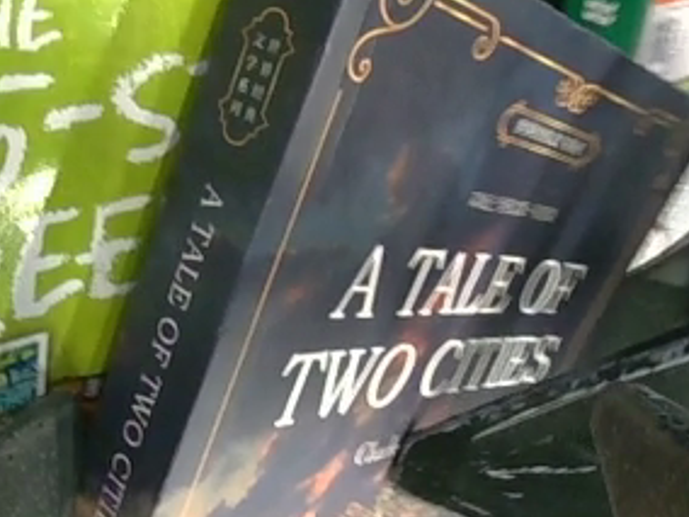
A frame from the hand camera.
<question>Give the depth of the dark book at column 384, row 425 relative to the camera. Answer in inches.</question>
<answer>Maybe 6.8 inches.</answer>
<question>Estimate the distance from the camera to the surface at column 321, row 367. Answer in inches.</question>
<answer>5.9 inches from the camera.</answer>
